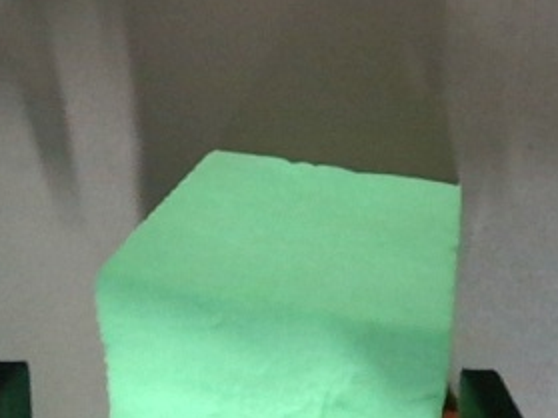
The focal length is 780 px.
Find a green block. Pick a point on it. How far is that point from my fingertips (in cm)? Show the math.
Where the fingertips would meet: pixel (245, 411), depth ≈ 16.4 cm
Green block: pixel (277, 305), depth ≈ 12.6 cm
Ahead = object depth − fingertip depth = 12.6 − 16.4 = -3.8 cm
Right of the fingertips ≈ 0.8 cm
Down from the fingertips ≈ -3.2 cm
Distance = √(ahead² + right² + down²) = √((-3.8)² + 0.8² + (-3.2)²) = 5.0 cm
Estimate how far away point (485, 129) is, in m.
0.17
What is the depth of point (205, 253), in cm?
14.1
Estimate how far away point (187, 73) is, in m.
0.18
